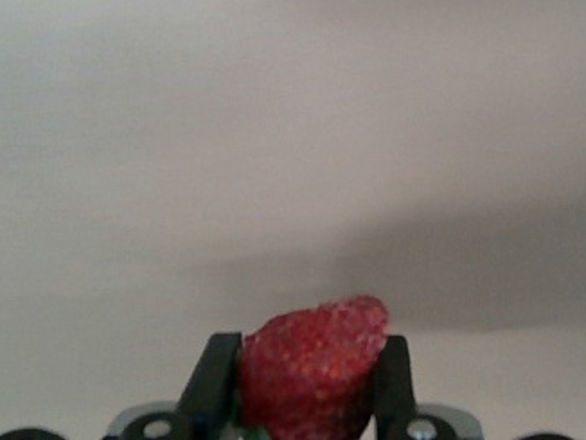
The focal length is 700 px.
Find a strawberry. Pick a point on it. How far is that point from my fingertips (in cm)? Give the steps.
Where the fingertips would meet: pixel (311, 376), depth: about 16.4 cm
Strawberry: pixel (310, 361), depth: about 13.6 cm
Forward = object depth - fingertip depth = 13.6 - 16.4 = -2.8 cm
Right of the fingertips: about 0.2 cm
Down from the fingertips: about -1.3 cm
Straight-line distance = sqrt(forward^2 + right^2 + down^2) = sqrt((-2.8)^2 + 0.2^2 + (-1.3)^2) = 3.1 cm
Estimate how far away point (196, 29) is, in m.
0.168
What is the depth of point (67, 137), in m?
0.180
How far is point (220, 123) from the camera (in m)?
0.175
